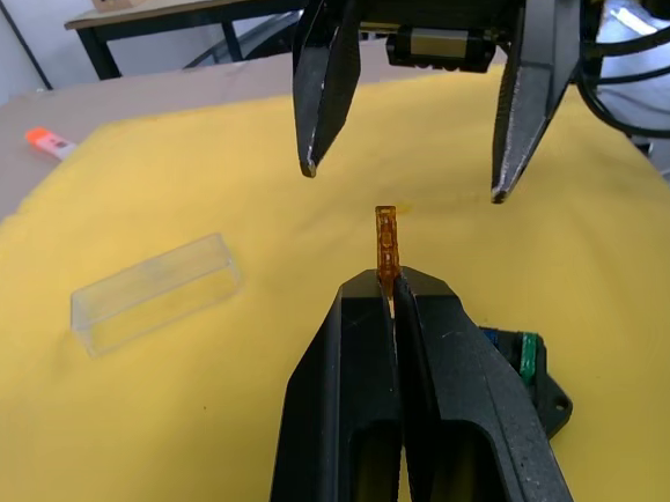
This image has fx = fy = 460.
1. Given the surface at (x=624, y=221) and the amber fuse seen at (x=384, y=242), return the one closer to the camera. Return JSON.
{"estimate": "amber fuse seen at (x=384, y=242)"}
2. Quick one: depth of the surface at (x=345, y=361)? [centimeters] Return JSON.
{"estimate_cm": 6.7}
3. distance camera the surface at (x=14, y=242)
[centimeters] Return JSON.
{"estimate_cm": 35.3}
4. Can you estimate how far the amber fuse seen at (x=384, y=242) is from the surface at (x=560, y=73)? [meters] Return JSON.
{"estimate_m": 0.068}
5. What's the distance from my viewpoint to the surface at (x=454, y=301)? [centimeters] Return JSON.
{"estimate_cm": 7.7}
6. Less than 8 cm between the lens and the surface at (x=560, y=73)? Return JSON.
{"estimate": false}
